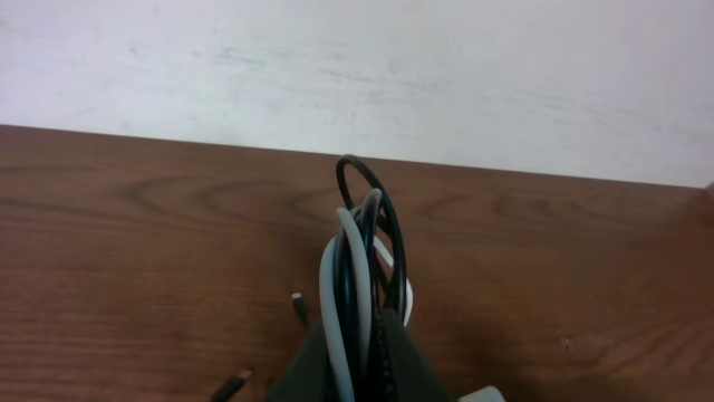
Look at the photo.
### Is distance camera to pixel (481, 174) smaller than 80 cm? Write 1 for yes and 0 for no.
1

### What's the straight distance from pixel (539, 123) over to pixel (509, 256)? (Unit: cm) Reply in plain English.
Pixel (539, 123) and pixel (509, 256) are 22.5 cm apart.

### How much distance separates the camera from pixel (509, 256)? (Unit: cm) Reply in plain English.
The depth of pixel (509, 256) is 53.2 cm.

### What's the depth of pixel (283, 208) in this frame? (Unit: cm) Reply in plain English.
The estimated depth of pixel (283, 208) from the camera is 49.0 cm.

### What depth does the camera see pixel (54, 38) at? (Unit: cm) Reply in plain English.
Pixel (54, 38) lies at roughly 39.7 cm from the camera.

